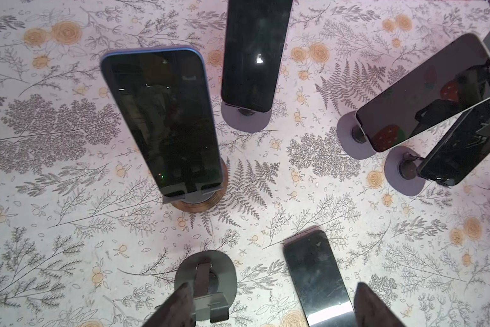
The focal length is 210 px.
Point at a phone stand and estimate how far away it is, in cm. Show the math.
Position in the image: (404, 180)
Endpoints: (385, 160), (425, 180)
Size in the image = √((425 - 385)² + (180 - 160)²) = 45 px
True size ≈ 8.3 cm
Distance = focal length × true size / size in the image = 210 × 8.3 / 45 = 38.7 cm
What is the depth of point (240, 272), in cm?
30.8
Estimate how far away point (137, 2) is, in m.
0.35
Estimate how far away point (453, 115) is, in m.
0.25
